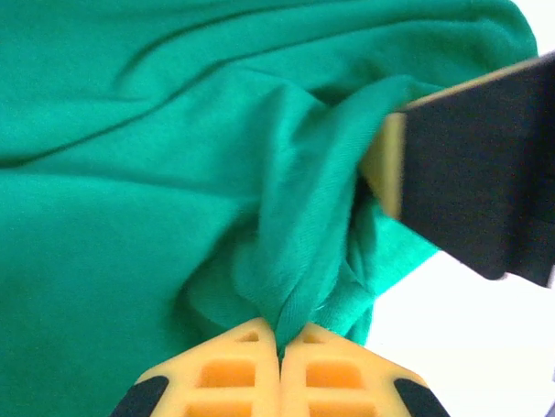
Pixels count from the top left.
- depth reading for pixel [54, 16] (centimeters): 11.0
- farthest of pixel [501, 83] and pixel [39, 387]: pixel [39, 387]
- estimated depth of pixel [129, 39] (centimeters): 12.0
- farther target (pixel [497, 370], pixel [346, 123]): pixel [497, 370]
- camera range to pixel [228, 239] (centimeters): 12.5
